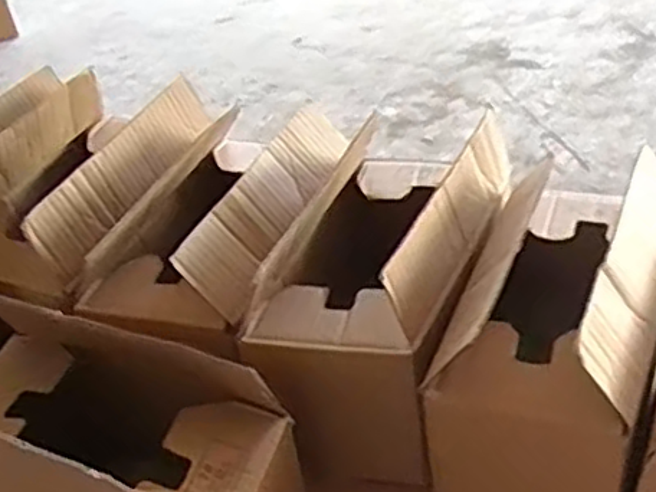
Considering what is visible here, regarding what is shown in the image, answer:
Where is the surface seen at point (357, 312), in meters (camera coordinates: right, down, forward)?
(0.021, 0.048, 0.597)

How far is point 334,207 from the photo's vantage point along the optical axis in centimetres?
69.8

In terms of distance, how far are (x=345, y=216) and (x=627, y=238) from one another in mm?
236

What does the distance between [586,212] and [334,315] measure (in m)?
0.210

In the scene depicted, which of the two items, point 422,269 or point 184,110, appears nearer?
point 422,269

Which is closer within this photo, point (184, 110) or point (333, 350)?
point (333, 350)

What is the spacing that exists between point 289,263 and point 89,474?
0.239m

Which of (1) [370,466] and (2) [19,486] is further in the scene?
(1) [370,466]

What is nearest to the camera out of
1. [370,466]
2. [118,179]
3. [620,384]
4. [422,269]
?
[620,384]

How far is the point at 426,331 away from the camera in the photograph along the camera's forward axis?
57.4cm

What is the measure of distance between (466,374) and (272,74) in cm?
231.9

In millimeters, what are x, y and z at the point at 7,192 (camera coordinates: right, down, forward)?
(-279, -46, 760)

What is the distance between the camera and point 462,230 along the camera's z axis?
24.65 inches

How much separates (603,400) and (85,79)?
543 mm

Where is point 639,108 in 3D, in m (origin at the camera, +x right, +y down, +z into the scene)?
(0.898, -0.395, 2.401)

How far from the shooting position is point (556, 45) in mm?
2773

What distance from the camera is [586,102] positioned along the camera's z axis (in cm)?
242.5

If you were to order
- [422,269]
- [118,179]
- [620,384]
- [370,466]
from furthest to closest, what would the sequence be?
[118,179] > [370,466] > [422,269] > [620,384]

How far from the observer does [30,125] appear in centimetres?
75.1

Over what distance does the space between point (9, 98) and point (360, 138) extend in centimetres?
31.3

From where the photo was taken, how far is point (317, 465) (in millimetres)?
655

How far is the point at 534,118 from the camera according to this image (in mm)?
2440

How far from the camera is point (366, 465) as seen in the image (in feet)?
2.131
